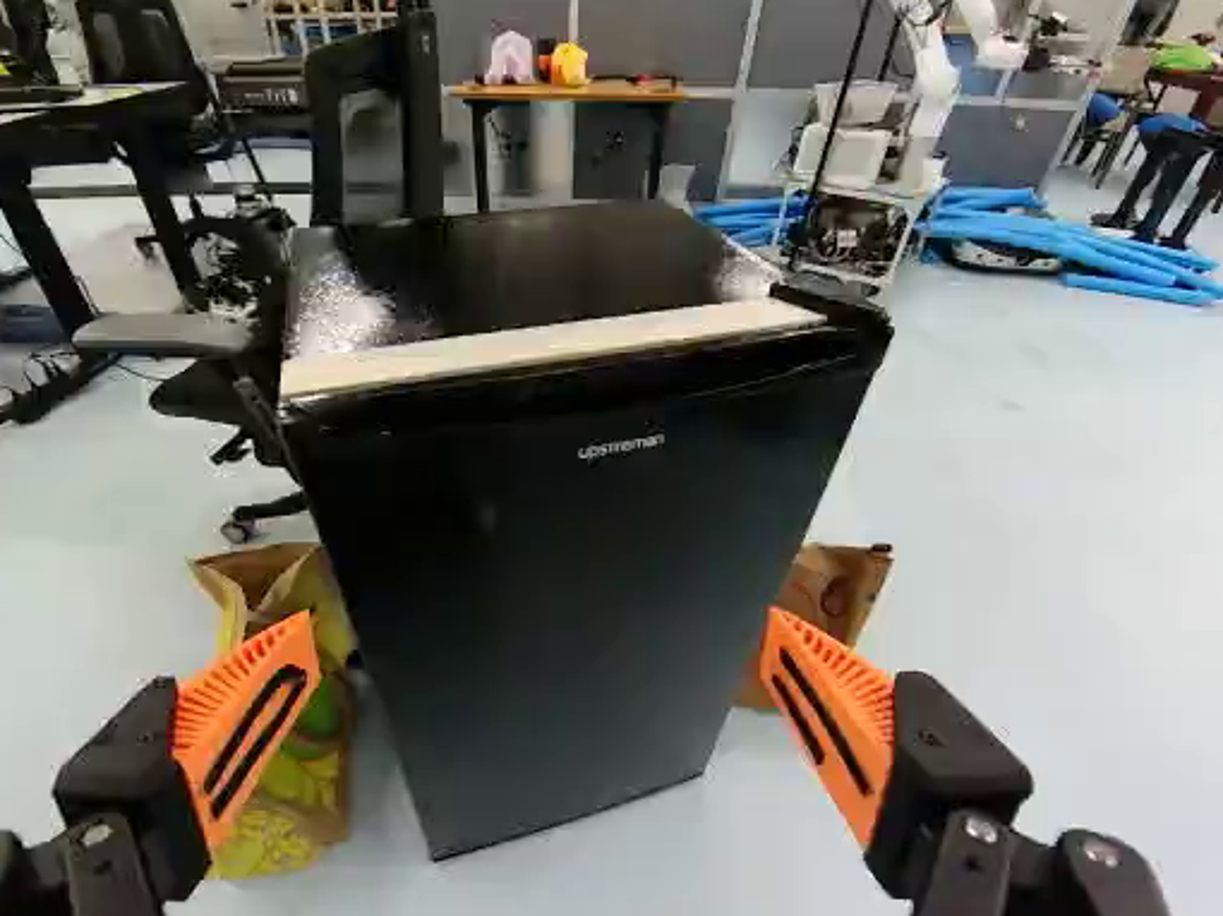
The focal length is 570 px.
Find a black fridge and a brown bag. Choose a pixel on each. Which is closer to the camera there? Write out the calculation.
Black fridge: pixel (567, 428), depth ≈ 41.2 cm
Brown bag: pixel (833, 583), depth ≈ 97.0 cm
Compare the depths: 41.2 < 97.0
Closer to the camera: black fridge
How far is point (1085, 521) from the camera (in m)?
1.44
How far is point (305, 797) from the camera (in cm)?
87.7
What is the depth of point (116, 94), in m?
1.66
